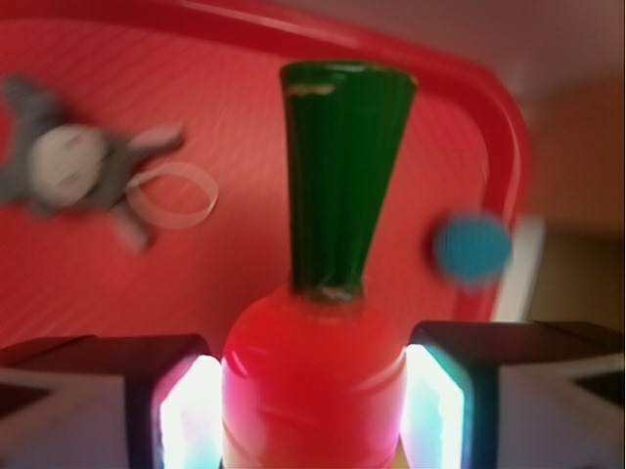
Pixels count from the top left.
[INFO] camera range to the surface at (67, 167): 13.8 cm
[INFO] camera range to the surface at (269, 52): 17.2 cm
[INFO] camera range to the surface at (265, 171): 17.9 cm
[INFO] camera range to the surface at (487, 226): 18.2 cm
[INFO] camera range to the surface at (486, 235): 18.2 cm
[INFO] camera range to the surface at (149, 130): 16.3 cm
